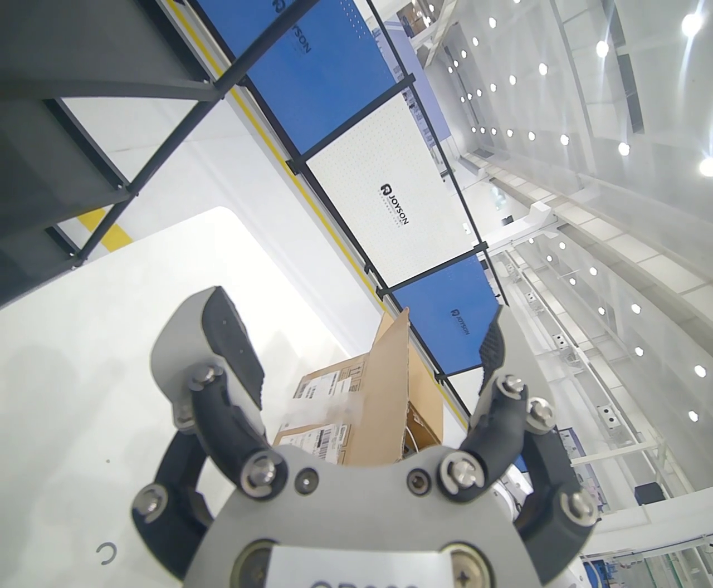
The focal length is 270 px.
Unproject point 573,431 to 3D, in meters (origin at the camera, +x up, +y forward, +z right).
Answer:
(-2.615, 4.810, 3.999)

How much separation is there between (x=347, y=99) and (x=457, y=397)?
12.456ft

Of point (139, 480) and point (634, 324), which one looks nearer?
point (139, 480)

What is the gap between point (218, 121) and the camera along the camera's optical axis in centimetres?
171.3

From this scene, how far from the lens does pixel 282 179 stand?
2146 millimetres

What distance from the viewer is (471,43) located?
503.6cm

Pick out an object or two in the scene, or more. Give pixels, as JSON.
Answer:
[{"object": "box", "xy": [383, 402]}]

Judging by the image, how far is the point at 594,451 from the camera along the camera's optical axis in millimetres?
4609

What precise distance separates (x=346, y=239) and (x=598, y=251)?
469.8 cm

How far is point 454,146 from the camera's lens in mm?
5742

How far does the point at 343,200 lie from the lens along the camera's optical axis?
8.177ft

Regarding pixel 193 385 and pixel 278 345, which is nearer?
pixel 193 385

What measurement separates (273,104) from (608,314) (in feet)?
21.699

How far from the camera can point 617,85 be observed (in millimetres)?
3176

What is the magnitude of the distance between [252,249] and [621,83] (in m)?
5.269

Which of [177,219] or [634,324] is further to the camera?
[634,324]

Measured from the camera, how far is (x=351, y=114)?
2078mm

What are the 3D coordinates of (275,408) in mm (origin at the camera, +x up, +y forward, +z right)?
(-195, 448, -148)
